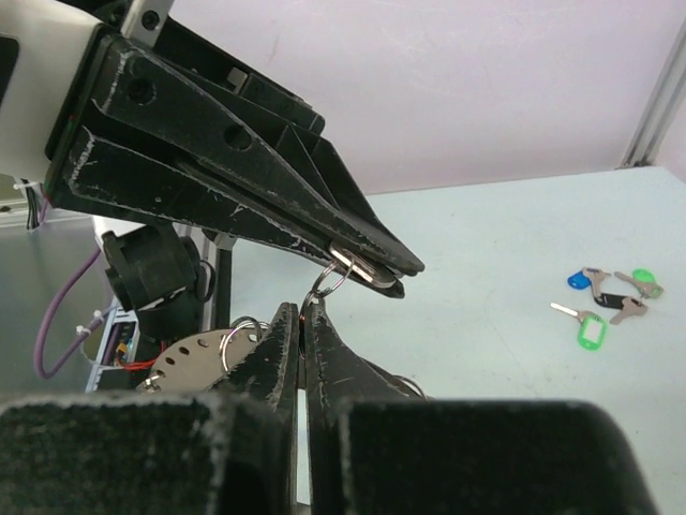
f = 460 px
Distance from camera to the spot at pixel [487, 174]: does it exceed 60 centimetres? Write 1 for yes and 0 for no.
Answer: 1
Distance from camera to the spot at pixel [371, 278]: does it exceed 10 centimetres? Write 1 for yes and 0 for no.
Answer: 1
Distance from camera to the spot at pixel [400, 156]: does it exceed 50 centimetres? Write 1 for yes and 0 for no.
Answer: 1
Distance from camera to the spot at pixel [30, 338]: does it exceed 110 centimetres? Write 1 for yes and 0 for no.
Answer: 0
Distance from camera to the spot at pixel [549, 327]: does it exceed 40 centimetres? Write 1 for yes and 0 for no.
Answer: 1
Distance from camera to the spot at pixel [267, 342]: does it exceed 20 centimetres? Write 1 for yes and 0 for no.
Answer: 0
